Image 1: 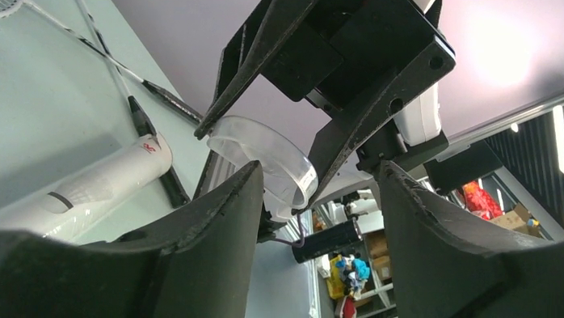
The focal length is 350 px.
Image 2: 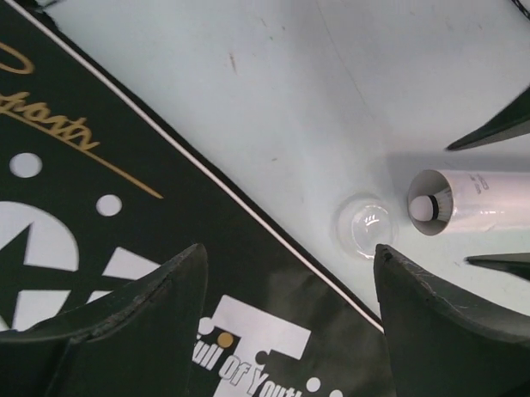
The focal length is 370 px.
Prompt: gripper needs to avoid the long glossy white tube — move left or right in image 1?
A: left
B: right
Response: B

